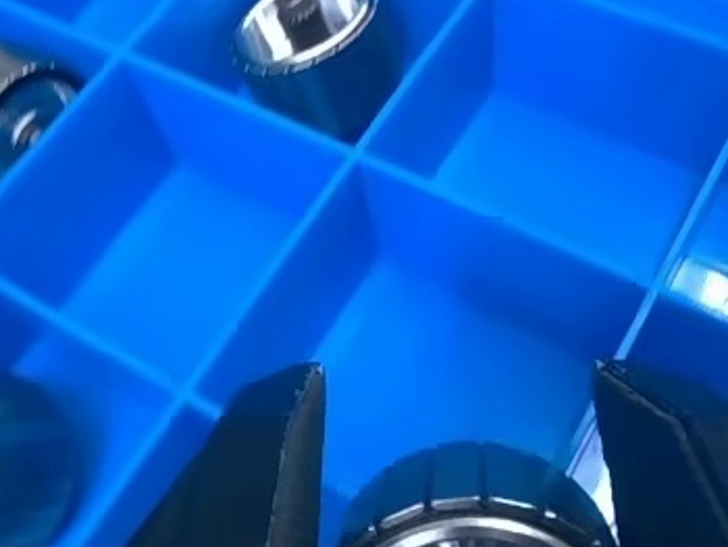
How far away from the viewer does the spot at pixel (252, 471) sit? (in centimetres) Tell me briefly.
The depth is 7.2 cm.
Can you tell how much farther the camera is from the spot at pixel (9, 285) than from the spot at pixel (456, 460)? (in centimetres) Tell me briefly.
Just about 6.0 cm.
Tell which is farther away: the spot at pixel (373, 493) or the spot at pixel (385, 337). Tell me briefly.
The spot at pixel (385, 337) lies farther out.
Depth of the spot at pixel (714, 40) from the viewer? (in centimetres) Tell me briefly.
14.2 cm, roughly.
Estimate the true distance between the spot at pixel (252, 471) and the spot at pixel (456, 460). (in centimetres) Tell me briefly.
roughly 2.3 cm
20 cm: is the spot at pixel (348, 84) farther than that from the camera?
No
